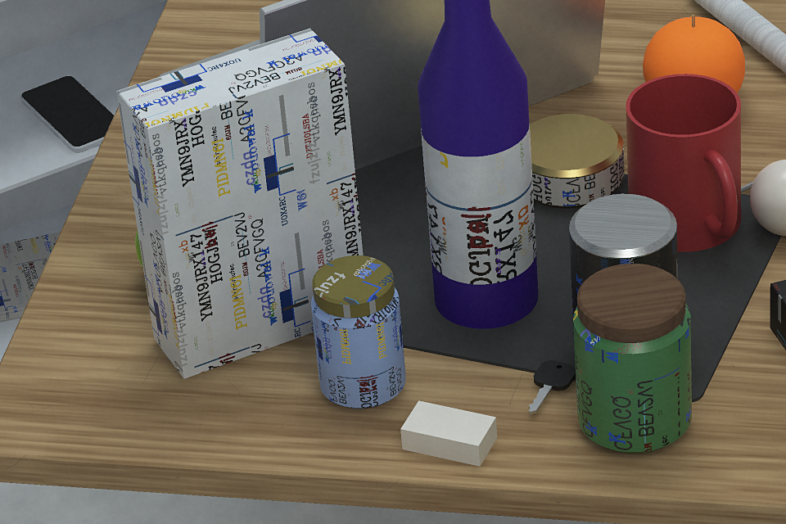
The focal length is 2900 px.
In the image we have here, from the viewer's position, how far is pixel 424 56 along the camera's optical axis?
7.284 ft

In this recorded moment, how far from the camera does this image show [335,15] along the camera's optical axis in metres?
2.141

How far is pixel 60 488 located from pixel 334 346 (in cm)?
122.5

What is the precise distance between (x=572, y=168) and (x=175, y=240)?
0.344 meters

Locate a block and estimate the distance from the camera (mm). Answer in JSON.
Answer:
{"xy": [449, 433], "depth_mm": 1975}

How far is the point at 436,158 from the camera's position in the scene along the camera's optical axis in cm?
201.8

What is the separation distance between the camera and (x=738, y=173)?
213.7 cm

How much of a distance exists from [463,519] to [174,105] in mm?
1197

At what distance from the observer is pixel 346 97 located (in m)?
2.005

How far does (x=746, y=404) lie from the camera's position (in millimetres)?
2006

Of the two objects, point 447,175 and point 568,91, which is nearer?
point 447,175

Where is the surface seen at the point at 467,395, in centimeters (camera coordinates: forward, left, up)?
(203.5, -5.3, -9.4)

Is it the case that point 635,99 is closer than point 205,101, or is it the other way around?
point 205,101

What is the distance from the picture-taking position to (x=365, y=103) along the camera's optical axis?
222.1 centimetres

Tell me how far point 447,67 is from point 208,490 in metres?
0.334

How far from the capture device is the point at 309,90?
1987 mm

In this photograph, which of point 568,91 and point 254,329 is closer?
point 254,329

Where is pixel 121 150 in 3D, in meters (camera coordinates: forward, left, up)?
(2.317, 0.217, 0.089)
